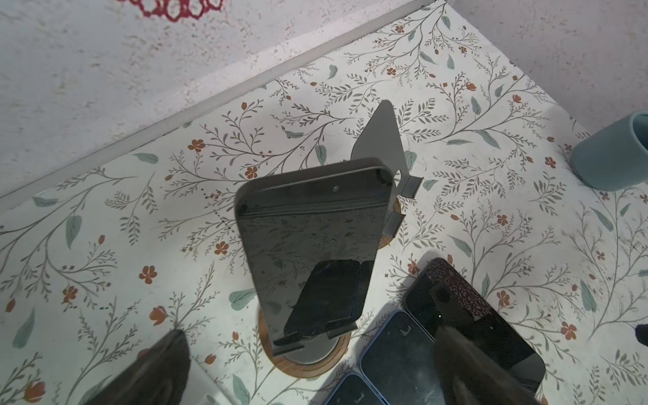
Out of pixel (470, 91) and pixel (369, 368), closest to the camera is pixel (369, 368).
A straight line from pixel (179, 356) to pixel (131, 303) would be two hundred twenty-three millimetres long.
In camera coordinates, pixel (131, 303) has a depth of two hundred fifty-one millimetres.
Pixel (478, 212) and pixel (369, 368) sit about two hundred twenty-one millimetres from each other.
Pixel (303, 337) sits two hundred three millimetres from the camera.
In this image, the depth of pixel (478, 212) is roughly three hundred thirty-seven millimetres.
